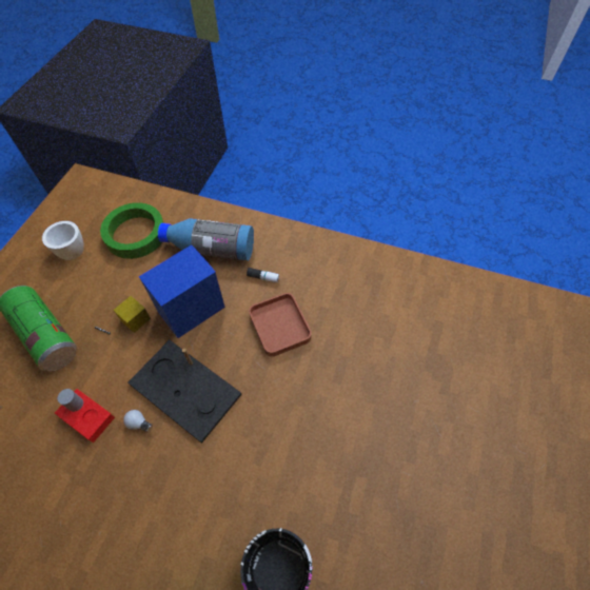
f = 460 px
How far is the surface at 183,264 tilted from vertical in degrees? 90
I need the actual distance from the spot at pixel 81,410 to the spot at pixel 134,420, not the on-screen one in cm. 7
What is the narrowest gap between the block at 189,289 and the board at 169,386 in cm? 1
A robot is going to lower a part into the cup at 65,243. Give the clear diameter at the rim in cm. 5
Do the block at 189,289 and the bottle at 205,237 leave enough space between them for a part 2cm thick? Yes
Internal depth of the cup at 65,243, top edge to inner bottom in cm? 4
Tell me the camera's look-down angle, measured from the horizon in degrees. 58
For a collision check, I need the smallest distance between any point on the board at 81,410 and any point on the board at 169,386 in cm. 4
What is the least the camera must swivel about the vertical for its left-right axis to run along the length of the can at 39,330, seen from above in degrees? 47
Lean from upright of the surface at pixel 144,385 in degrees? 90
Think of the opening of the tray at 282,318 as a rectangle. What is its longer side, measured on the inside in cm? 8
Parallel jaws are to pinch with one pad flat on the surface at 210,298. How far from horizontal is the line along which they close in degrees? 0
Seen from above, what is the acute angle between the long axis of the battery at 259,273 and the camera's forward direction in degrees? 72
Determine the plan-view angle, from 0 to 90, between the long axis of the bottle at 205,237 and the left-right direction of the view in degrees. 9
